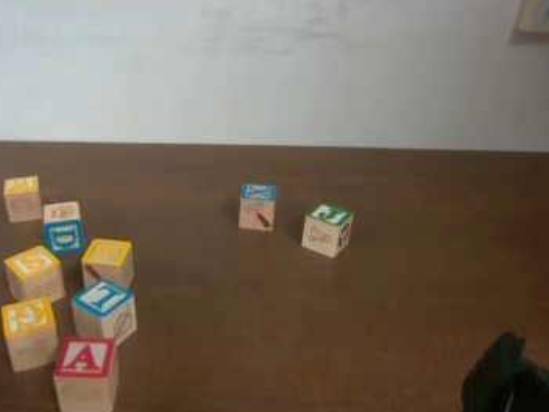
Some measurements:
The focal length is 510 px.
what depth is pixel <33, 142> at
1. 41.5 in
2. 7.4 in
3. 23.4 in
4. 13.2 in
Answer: 3. 23.4 in
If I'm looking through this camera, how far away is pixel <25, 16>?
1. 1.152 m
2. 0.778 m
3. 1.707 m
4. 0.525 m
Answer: 4. 0.525 m
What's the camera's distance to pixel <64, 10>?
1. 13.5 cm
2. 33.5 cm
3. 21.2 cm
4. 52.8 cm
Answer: 4. 52.8 cm
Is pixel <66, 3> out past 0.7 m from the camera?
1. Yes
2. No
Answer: 2. No
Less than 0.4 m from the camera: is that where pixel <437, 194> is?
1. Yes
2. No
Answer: 2. No
